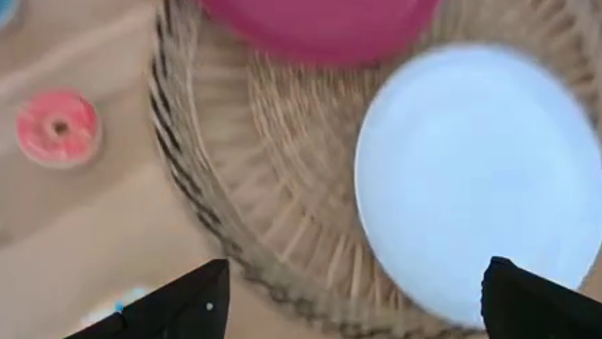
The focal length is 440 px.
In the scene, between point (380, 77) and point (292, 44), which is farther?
point (380, 77)

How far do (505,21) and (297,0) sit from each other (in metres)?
0.177

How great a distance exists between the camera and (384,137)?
293 mm

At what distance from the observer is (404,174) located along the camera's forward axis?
0.305 metres

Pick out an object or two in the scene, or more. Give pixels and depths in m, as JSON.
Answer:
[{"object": "white plate", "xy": [480, 175], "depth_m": 0.329}, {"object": "orange-pink donut", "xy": [57, 128], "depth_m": 0.260}]

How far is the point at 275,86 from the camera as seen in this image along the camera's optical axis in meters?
0.310

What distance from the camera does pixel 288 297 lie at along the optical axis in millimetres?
287

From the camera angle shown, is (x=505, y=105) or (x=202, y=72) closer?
(x=202, y=72)

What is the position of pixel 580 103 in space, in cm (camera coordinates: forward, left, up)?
(36.8, -23.4, 5.5)

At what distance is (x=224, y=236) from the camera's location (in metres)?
0.284

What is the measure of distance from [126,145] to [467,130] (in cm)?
24.0

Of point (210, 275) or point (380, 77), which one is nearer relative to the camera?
point (210, 275)

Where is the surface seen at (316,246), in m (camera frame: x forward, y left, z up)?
(0.299, -0.011, -0.053)

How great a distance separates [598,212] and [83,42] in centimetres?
38.6

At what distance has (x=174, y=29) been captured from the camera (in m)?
0.301

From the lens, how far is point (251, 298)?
0.284 meters

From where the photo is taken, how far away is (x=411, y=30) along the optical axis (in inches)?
12.42

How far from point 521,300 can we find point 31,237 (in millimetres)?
273
